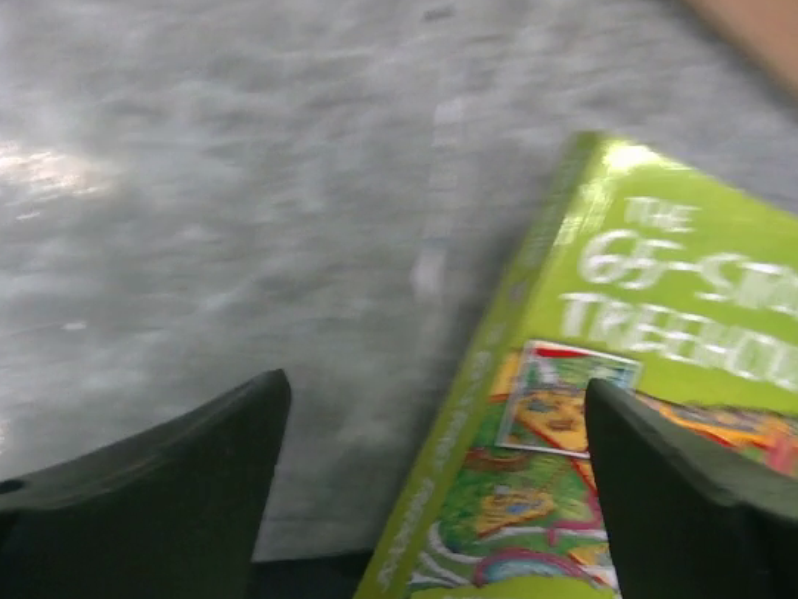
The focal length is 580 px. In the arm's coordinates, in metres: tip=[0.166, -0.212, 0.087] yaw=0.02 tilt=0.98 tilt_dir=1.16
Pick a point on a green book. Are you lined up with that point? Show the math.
Green book: pixel (775, 338)
Where the gripper would land if it went straight down: (326, 361)
Gap right in the picture ≈ 0.107 m
Gap up in the picture ≈ 0.012 m
Picture right, in the arm's axes = (cos(yaw), sin(yaw)) = (cos(0.02), sin(0.02)) = (1.000, 0.020)
Picture up, in the arm's axes = (-sin(yaw), cos(yaw)) = (-0.020, 1.000)
Move = gap right × picture right + gap up × picture up = 0.107 × (1.000, 0.020) + 0.012 × (-0.020, 1.000) = (0.107, 0.014) m
Target = tip + move = (0.166, -0.212) + (0.107, 0.014) = (0.273, -0.198) m
Length of the move = √(0.107² + 0.014²) = 0.108 m
Lined up (within 0.02 m)? 0.108 ≥ 0.02, so no
